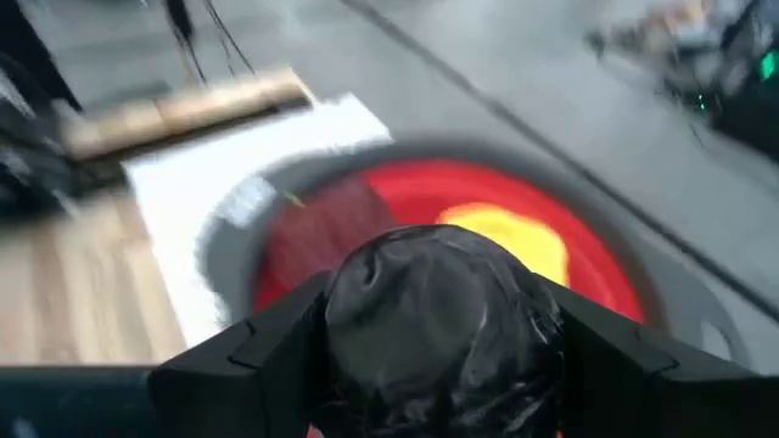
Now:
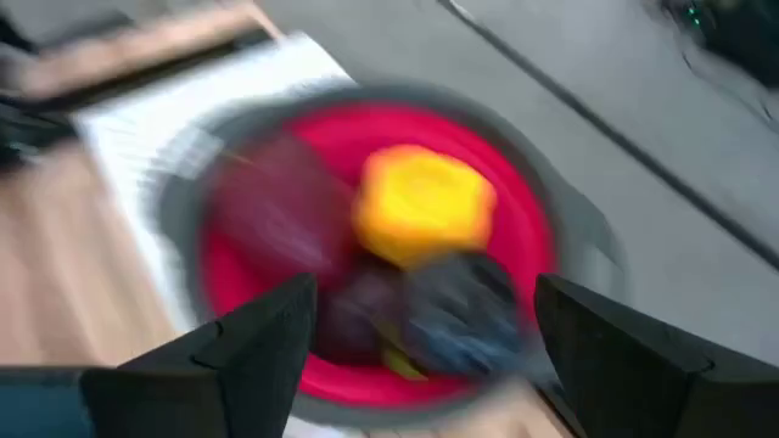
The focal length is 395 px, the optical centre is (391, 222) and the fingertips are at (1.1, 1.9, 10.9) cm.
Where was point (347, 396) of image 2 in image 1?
out of view
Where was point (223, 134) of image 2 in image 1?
[282, 180]
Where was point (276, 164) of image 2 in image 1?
[343, 211]
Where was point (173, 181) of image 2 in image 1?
[222, 224]
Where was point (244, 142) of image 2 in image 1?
[307, 188]
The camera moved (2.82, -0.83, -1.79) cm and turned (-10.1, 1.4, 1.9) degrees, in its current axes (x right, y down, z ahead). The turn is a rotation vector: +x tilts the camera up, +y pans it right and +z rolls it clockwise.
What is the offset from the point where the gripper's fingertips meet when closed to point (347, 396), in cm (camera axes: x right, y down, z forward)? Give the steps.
Same point in image 1: out of view, so can't triangulate
Estimated depth ≈ 16.4 cm
Right of the camera = (x - centre x) × depth / focal length = (347 - 391) × 16.4 / 395 = -1.8 cm
Down from the camera = (y - centre y) × depth / focal length = (396 - 222) × 16.4 / 395 = 7.2 cm
Offset = (right, down, depth) - fingertips = (-1.8, 7.2, 16.4) - (1.1, 1.9, 10.9) = (-2.9, 5.3, 5.5) cm
Between the fingers? no
